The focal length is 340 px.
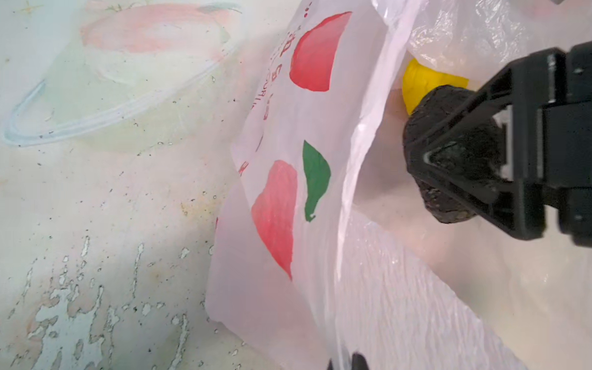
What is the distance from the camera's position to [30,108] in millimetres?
386

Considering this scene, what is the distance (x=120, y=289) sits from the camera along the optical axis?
1.010 feet

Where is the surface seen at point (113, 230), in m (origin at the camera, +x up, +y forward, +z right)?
(-0.037, 0.328, -0.156)

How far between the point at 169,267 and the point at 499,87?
0.928 ft

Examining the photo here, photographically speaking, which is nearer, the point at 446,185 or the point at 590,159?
the point at 590,159

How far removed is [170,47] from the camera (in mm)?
404

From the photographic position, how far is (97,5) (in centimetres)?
43.7

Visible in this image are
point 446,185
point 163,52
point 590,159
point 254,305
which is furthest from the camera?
point 163,52

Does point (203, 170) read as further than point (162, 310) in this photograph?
Yes

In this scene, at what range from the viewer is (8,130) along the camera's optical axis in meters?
0.38

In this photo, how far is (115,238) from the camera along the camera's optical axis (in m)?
0.33

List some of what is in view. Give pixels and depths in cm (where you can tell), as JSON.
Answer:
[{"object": "dark avocado", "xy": [454, 210]}, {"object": "counter", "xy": [32, 210], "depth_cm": 34.0}]

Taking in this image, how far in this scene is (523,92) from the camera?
11.6 centimetres

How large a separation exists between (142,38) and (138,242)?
227 mm

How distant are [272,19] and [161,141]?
0.19m

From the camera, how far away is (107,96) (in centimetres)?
38.7

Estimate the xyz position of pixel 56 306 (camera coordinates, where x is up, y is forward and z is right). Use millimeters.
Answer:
(-89, 307, -187)
